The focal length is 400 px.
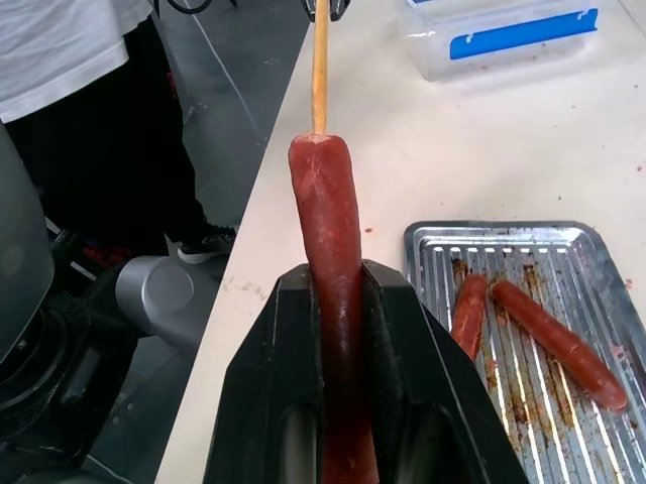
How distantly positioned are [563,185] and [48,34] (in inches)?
21.93

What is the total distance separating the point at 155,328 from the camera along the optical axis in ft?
1.396

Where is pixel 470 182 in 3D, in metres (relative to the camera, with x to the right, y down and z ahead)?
(0.130, -0.048, 0.329)

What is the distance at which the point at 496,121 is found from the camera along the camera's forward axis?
0.376 meters

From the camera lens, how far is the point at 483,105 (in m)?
0.393

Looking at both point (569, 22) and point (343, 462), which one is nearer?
point (343, 462)

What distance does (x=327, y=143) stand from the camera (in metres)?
0.094

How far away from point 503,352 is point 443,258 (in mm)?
73

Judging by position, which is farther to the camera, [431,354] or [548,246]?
[548,246]

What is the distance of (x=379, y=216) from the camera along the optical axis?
31.7 centimetres

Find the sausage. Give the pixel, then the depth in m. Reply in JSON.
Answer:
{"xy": [330, 227], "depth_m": 0.088}

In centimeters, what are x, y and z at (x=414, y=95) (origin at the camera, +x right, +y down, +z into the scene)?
(10.5, -15.2, 41.6)

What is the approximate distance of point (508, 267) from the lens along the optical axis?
0.271 metres

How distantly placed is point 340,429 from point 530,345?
20.4cm

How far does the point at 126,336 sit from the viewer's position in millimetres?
413

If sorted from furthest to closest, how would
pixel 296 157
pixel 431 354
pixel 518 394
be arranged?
pixel 518 394 → pixel 296 157 → pixel 431 354

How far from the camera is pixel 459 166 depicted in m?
0.343

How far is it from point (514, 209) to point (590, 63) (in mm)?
242
